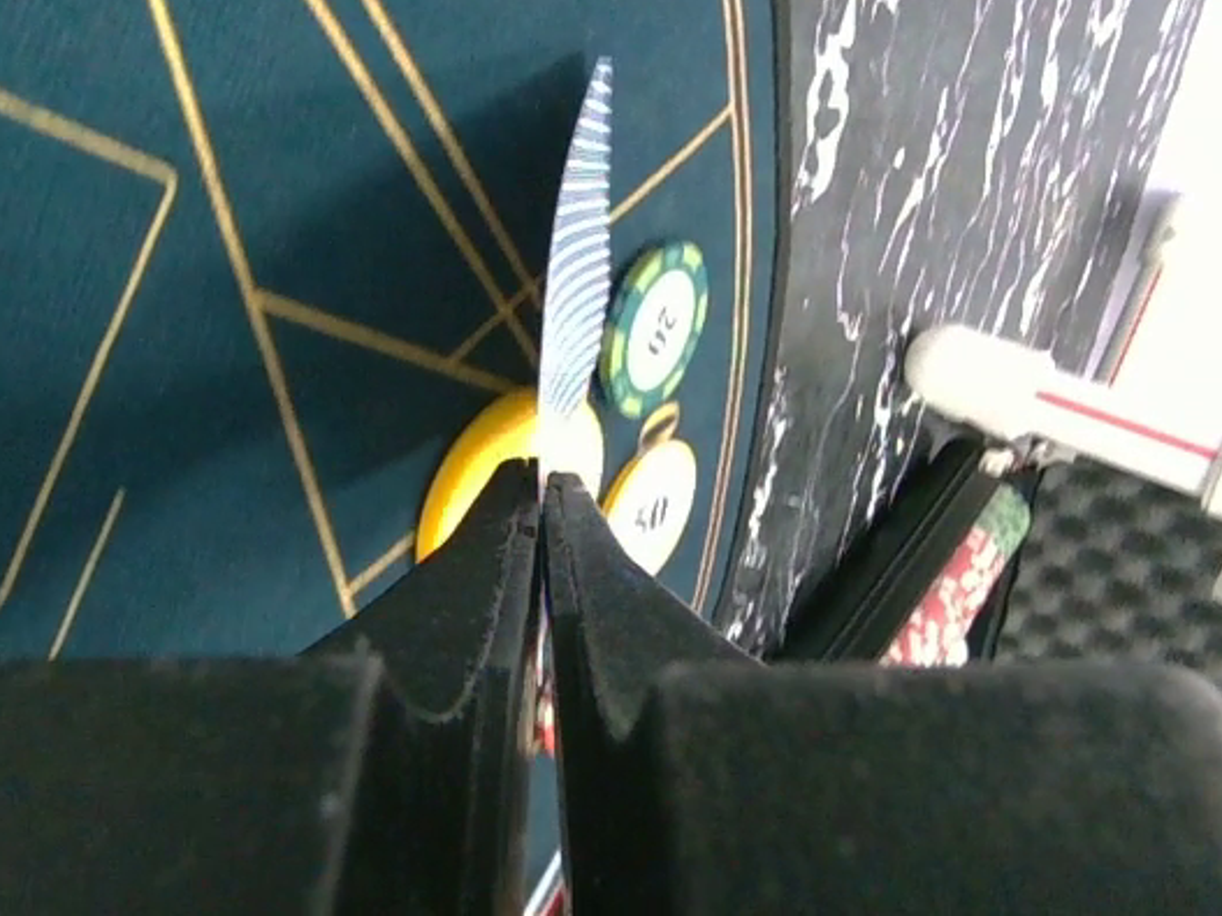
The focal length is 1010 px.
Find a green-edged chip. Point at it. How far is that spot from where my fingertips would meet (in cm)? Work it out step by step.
Where the fingertips would meet: pixel (538, 488), depth ≈ 14.9 cm
Green-edged chip: pixel (657, 314), depth ≈ 22.4 cm
Ahead = object depth - fingertip depth = 22.4 - 14.9 = 7.5 cm
Right of the fingertips ≈ 2.5 cm
Down from the fingertips ≈ -3.0 cm
Total distance = √(ahead² + right² + down²) = √(7.5² + 2.5² + (-3.0)²) = 8.5 cm
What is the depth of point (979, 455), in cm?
46.2
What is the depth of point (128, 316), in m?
0.129
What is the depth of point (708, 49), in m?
0.210
